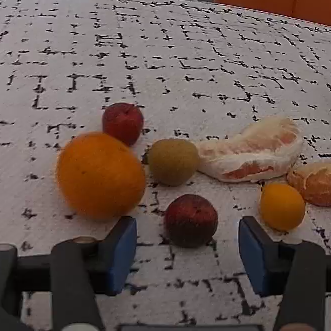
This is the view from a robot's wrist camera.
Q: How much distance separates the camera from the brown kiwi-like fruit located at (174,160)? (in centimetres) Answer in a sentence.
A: The camera is 19.3 centimetres from the brown kiwi-like fruit located at (174,160).
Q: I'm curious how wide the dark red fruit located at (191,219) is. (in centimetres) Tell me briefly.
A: Best guess: 2.5 centimetres.
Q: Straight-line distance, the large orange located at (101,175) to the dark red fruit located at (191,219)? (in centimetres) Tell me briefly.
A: About 4.4 centimetres apart.
